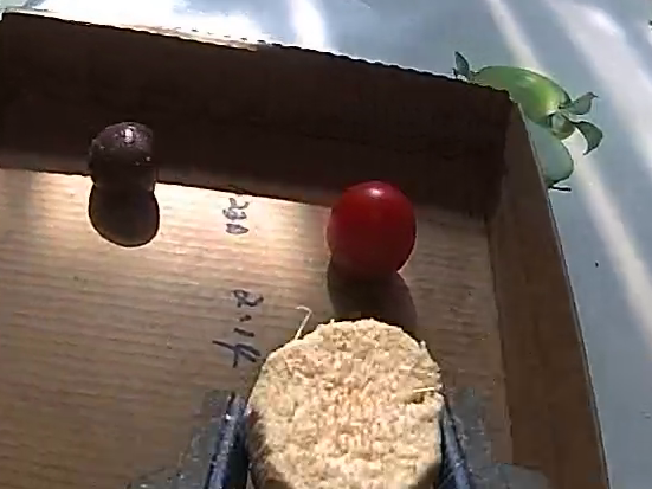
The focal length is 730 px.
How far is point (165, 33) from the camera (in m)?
0.250
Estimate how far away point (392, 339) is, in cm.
11.9
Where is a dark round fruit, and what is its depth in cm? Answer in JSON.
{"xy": [121, 153], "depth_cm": 23.3}
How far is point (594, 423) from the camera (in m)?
0.188
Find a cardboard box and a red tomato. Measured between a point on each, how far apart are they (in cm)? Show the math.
Cardboard box: pixel (527, 238), depth ≈ 24.5 cm
Red tomato: pixel (369, 226), depth ≈ 22.9 cm
Difference in the image plane ≈ 5.5 cm
Depth difference = 24.5 - 22.9 = 1.6 cm
Distance = √(difference in the image plane² + depth difference²) = √(5.5² + 1.6²) = 5.7 cm
